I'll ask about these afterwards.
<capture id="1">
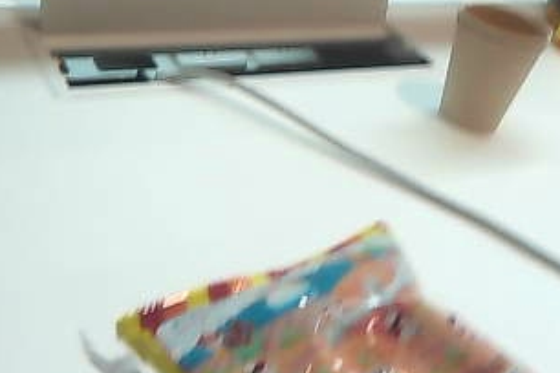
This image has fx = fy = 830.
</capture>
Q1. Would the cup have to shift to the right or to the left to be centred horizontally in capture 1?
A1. Left

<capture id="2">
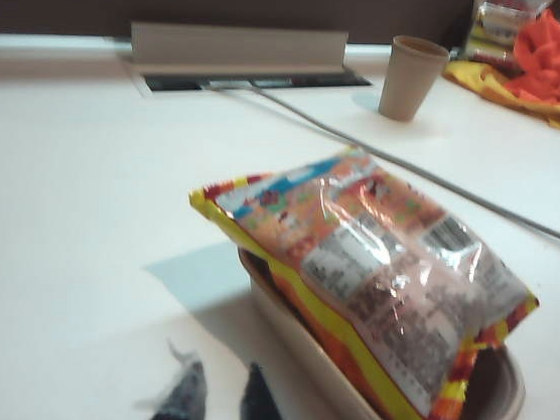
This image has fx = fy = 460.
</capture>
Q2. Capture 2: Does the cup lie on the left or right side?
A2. Right

